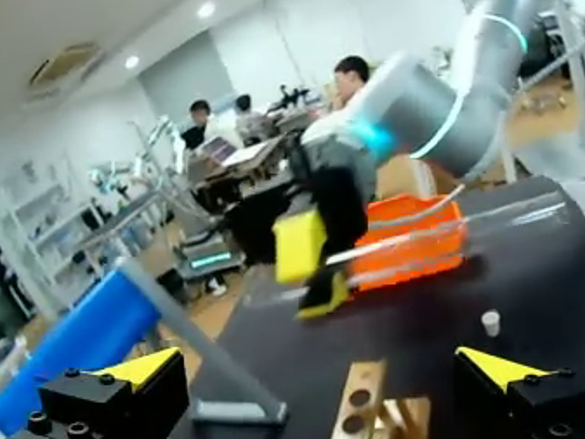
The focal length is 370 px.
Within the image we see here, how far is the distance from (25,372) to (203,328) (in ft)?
7.119

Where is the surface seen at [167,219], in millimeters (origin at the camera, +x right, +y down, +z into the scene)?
(-1957, 1, 5553)

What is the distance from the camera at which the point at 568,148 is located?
2.003 metres

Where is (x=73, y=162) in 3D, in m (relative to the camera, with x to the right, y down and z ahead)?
(-3.123, -0.806, 4.548)

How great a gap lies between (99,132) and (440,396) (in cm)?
591.7

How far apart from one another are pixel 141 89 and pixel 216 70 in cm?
160.7

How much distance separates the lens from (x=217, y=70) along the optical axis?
5517 mm

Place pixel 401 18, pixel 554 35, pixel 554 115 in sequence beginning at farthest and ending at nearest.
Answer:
pixel 401 18 → pixel 554 35 → pixel 554 115

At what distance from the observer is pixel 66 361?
0.269 metres

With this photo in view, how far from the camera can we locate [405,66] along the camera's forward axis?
1.223ft

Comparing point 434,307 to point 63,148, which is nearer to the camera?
point 434,307

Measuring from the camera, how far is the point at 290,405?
17.66 inches

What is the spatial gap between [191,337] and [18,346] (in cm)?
151.6

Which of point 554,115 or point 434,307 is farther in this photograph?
point 554,115

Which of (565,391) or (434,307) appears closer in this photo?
(565,391)

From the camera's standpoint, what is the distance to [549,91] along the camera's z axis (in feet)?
11.548

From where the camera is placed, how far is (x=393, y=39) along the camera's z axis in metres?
4.594

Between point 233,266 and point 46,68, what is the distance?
3.004 meters

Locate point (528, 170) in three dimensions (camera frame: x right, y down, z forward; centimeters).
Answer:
(153.7, -32.1, 204.6)

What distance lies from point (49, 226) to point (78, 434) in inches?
195.96

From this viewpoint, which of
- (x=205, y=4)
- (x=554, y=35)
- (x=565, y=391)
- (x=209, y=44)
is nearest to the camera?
(x=565, y=391)

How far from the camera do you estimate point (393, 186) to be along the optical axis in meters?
3.025

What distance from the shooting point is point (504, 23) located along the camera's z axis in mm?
410
